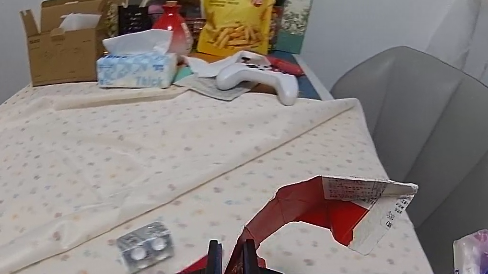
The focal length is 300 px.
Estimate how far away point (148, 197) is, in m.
0.282
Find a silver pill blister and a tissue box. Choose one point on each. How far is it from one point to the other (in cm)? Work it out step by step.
Silver pill blister: at (147, 246), depth ≈ 21.6 cm
Tissue box: at (136, 66), depth ≈ 48.2 cm
Difference across the image ≈ 26.8 cm
Depth difference = 48.2 - 21.6 = 26.6 cm
Total distance = sqrt(difference across the image^2 + depth difference^2) = sqrt(26.8^2 + 26.6^2) = 37.8 cm
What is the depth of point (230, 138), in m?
0.390
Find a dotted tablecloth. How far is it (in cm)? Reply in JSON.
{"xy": [37, 179], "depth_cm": 29.8}
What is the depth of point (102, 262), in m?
0.230
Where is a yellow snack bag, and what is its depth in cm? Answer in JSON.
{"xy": [237, 5], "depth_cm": 66.1}
